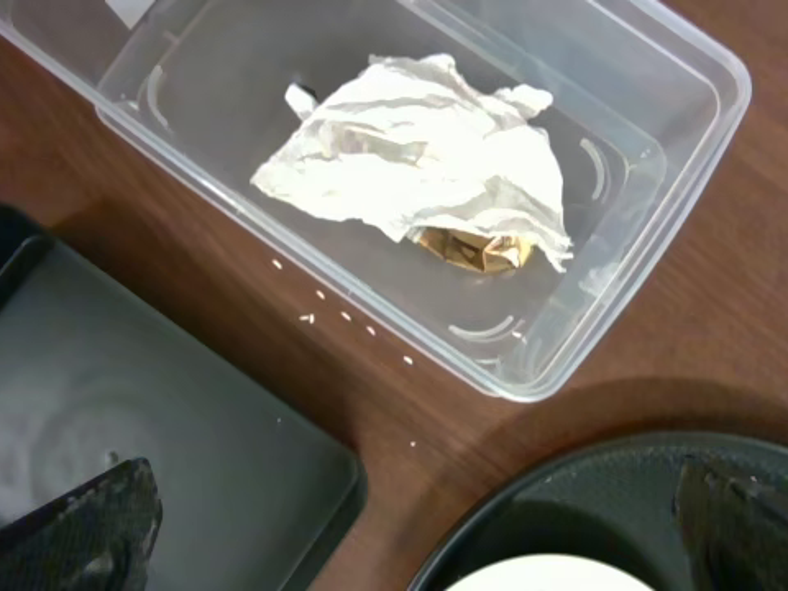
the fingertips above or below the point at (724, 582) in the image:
above
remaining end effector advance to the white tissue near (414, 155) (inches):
8.9
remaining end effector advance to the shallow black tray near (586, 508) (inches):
6.1
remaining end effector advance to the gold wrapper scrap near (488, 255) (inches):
8.2
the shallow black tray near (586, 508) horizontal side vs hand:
right
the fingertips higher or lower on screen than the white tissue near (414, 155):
lower
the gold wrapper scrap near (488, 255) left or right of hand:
right
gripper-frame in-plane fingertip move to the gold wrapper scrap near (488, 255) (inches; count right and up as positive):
1.5, -1.5
